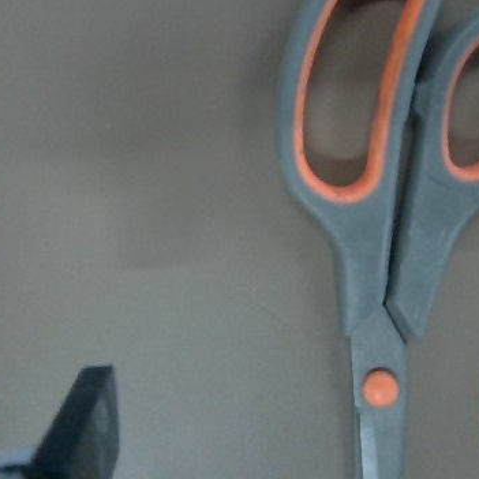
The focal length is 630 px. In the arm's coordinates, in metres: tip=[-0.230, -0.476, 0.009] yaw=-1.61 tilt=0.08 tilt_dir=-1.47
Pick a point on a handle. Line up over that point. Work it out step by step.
Handle: pixel (354, 212)
Going straight down, the gripper lands at: (285, 346)
Gap right in the image ≈ 0.017 m
Gap up in the image ≈ 0.042 m
Image right, in the arm's axes = (cos(yaw), sin(yaw)) = (cos(-1.61), sin(-1.61)) = (-0.039, -0.999)
Image up, in the arm's axes = (-sin(yaw), cos(yaw)) = (0.999, -0.039)
Move = gap right × image right + gap up × image up = 0.017 × (-0.039, -0.999) + 0.042 × (0.999, -0.039) = (0.041, -0.019) m
New position = tip + move = (-0.230, -0.476) + (0.041, -0.019) = (-0.189, -0.495) m
Length of the move = √(0.041² + (-0.019)²) = 0.045 m
Lined up to begin with (within 0.02 m)? 0.045 ≥ 0.02, so no
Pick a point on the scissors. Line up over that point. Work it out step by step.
Scissors: pixel (390, 254)
Going straight down, the gripper lands at: (285, 346)
Gap right in the image ≈ 0.029 m
Gap up in the image ≈ 0.028 m
Image right, in the arm's axes = (cos(yaw), sin(yaw)) = (cos(-1.61), sin(-1.61)) = (-0.039, -0.999)
Image up, in the arm's axes = (-sin(yaw), cos(yaw)) = (0.999, -0.039)
Move = gap right × image right + gap up × image up = 0.029 × (-0.039, -0.999) + 0.028 × (0.999, -0.039) = (0.027, -0.030) m
New position = tip + move = (-0.230, -0.476) + (0.027, -0.030) = (-0.203, -0.506) m
Length of the move = √(0.027² + (-0.030)²) = 0.040 m
Lined up to begin with (within 0.02 m)? 0.040 ≥ 0.02, so no
